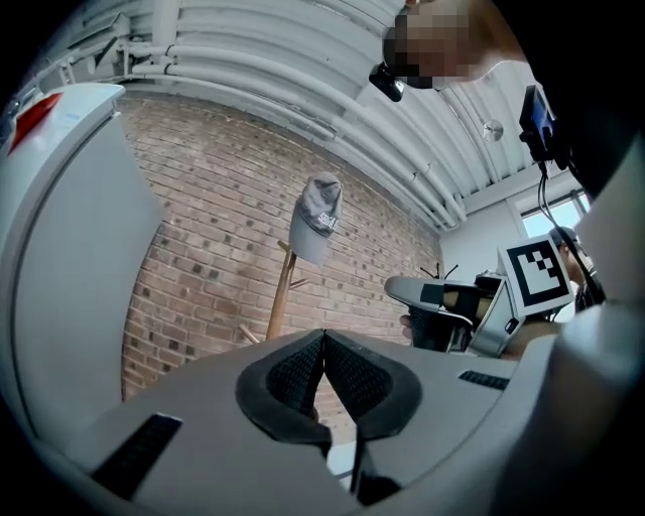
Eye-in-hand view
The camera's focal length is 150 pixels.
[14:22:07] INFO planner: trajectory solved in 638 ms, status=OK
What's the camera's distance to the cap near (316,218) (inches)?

14.3 in

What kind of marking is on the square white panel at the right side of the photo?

A blocky black-and-white marker pattern

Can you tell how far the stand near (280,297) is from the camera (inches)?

15.1 in

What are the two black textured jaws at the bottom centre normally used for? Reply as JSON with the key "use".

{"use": "gripping and holding objects"}

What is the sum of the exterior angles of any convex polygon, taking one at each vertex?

The exterior angles of any convex polygon add up to 360 degrees.

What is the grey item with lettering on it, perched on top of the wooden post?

A baseball cap

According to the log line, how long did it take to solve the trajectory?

638 ms

